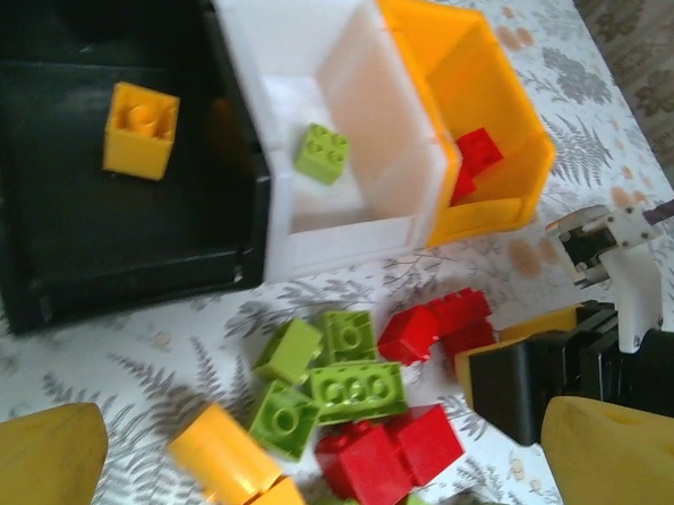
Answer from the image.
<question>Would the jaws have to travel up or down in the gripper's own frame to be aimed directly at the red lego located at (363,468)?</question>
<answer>down</answer>
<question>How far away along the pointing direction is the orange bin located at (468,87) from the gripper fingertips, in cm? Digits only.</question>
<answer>33.9</answer>
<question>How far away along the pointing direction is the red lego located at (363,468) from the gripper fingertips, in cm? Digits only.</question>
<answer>9.0</answer>
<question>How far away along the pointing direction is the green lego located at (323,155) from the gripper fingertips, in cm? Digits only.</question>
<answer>24.1</answer>
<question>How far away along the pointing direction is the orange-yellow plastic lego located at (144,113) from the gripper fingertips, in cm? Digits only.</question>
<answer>17.9</answer>
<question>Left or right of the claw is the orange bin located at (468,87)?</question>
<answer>right</answer>
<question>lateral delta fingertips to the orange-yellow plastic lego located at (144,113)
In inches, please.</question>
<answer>left 3.7</answer>
